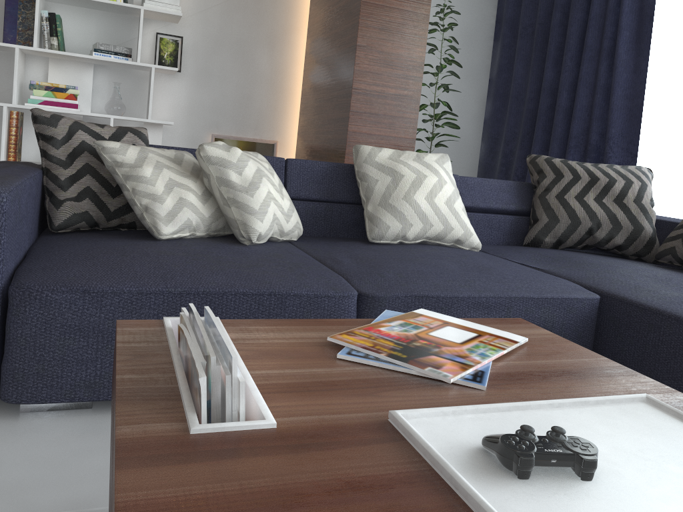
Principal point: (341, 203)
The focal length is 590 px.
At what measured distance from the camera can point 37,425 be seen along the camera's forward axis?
127 cm

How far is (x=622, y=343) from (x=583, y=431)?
1232 mm

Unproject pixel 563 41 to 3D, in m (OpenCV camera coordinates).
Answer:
(1.59, -1.16, 4.21)

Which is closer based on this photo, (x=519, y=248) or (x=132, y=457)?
(x=132, y=457)

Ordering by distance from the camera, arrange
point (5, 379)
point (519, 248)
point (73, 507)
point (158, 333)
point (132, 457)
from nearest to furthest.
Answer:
point (132, 457), point (158, 333), point (73, 507), point (5, 379), point (519, 248)

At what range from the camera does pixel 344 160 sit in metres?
3.49

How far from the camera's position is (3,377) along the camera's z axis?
4.18 feet

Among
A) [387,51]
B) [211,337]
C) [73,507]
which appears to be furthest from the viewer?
[387,51]

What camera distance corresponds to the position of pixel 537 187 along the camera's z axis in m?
2.77

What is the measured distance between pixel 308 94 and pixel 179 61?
94 centimetres

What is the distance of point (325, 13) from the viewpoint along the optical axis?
402 cm

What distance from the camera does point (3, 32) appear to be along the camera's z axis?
380 cm

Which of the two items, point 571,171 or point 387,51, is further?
point 387,51

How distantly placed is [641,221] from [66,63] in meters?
3.57

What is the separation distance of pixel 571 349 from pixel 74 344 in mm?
1028

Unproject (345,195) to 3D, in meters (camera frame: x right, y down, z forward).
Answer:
(0.02, -0.03, 2.46)

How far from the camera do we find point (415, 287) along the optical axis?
5.42 feet

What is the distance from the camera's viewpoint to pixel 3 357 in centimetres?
135

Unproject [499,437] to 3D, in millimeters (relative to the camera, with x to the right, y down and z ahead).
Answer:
(164, 242, 609)

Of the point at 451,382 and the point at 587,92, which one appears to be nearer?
the point at 451,382

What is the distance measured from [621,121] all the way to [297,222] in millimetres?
2463

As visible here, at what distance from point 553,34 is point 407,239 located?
270 centimetres

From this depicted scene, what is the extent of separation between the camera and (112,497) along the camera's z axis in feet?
1.79
